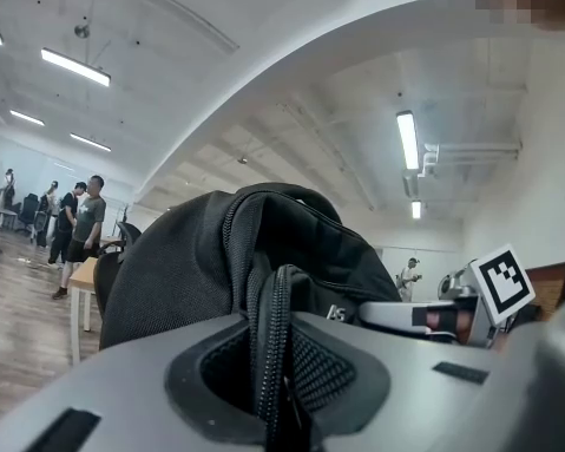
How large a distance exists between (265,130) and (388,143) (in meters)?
2.509

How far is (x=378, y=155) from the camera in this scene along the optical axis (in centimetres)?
345.9

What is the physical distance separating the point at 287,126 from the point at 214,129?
2354 millimetres

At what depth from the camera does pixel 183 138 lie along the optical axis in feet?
5.673

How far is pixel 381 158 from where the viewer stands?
353.7cm

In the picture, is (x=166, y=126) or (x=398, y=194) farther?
(x=398, y=194)

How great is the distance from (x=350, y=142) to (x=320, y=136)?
2.390ft

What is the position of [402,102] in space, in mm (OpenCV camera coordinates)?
(1729, -1745, 1974)

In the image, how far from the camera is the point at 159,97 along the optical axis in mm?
2696

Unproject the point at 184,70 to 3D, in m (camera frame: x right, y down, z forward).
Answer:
(-1.569, -2.588, 2.116)

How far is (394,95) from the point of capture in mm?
1916

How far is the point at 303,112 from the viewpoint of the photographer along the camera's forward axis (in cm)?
258.9

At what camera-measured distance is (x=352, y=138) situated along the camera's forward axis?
10.430ft

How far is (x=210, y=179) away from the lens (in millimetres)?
6409

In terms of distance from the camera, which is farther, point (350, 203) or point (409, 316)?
point (350, 203)

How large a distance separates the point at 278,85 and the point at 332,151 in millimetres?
2756

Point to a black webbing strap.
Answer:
(270, 326)

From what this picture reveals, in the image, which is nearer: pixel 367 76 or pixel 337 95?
pixel 367 76
